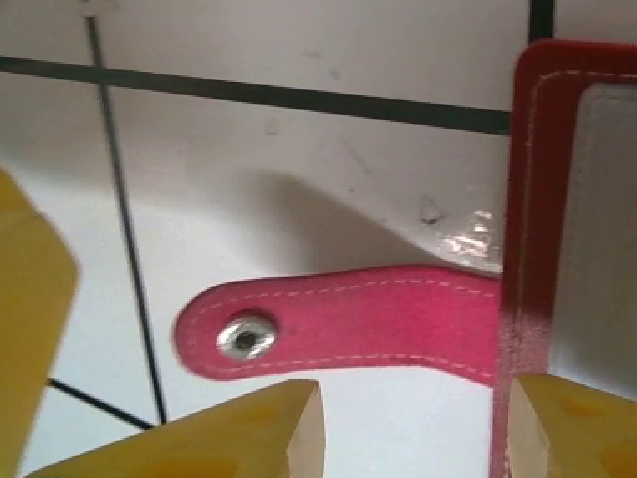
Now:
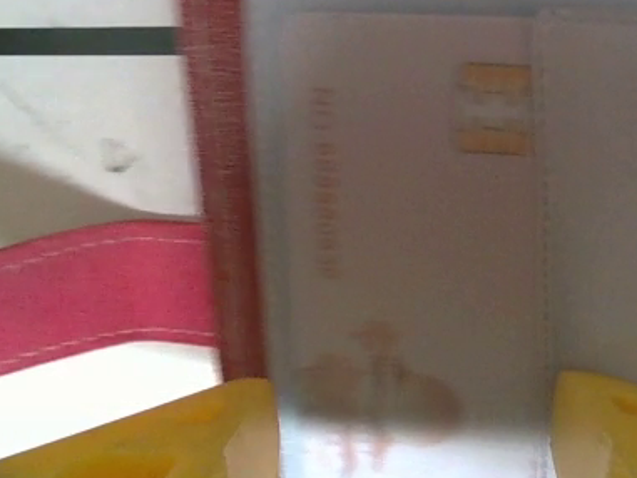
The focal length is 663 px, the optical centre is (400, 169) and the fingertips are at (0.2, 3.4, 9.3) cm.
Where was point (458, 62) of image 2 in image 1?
out of view
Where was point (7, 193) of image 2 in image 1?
[334, 226]
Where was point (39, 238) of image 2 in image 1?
[362, 269]
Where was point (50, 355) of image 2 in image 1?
[355, 362]
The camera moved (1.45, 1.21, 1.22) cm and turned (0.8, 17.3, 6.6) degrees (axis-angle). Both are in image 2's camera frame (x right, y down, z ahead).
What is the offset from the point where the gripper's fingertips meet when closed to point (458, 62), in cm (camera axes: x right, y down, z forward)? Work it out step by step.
Same point in image 1: out of view, so can't triangulate
Depth by eye ≈ 7.8 cm
Right of the camera = (x - centre x) × depth / focal length = (458 - 400) × 7.8 / 663 = 0.7 cm
Down from the camera = (y - centre y) × depth / focal length = (62 - 169) × 7.8 / 663 = -1.3 cm
From the fingertips = (right, down, depth) - fingertips = (0.7, -1.3, 7.8) - (0.2, 3.4, 9.3) = (0.5, -4.7, -1.5) cm
Is that point where the fingertips would close? no
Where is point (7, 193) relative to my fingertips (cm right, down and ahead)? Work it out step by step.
Same point in image 1: (334, 226)
Lens distortion: small
With the camera's turn undone = (334, 226) rotated by (-0.8, -17.3, -6.6) degrees = (127, 260)
Shift in x = 127 - 7 = 120 px
Pixels from centre = 127 - 400 = -273 px
Depth = (focal length × move right - pixels from centre × move ahead) / shift = (663 × 1.45 - (-273) × 1.22) / 120 = (961.35 - (-333.06)) / 120 = 1294.41 / 120 = 10.8 cm
Right of the camera = (x - centre x) × depth / focal length = (7 - 400) × 10.8 / 663 = -6.4 cm
Down from the camera = (y - centre y) × depth / focal length = (193 - 169) × 10.8 / 663 = 0.4 cm
From the fingertips = (right, down, depth) - fingertips = (-6.4, 0.4, 10.8) - (0.2, 3.4, 9.3) = (-6.6, -3.0, 1.5) cm
Is that point where the fingertips would close? no
